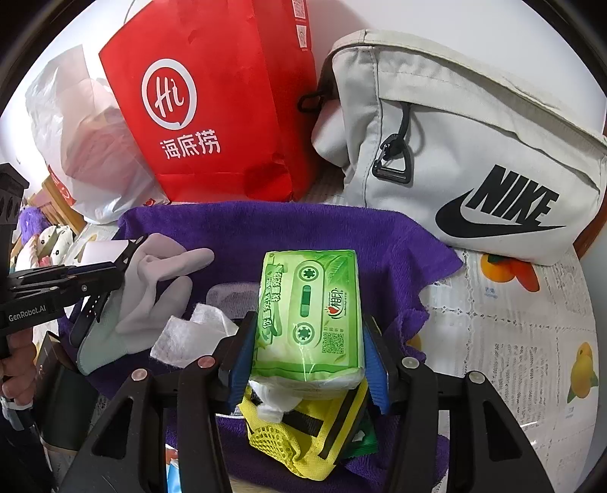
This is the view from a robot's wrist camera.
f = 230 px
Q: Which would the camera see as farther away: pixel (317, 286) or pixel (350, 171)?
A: Pixel (350, 171)
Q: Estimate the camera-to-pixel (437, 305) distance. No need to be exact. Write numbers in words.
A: One hundred sixty-eight millimetres
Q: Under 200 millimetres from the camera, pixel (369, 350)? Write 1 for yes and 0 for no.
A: 1
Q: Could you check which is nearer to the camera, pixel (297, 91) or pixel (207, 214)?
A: Pixel (297, 91)
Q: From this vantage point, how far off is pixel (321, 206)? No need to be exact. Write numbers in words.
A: One hundred ninety-seven millimetres
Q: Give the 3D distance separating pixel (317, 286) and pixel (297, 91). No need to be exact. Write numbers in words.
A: One hundred eighty-nine millimetres
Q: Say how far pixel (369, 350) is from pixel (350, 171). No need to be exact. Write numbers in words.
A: One hundred seventy-one millimetres
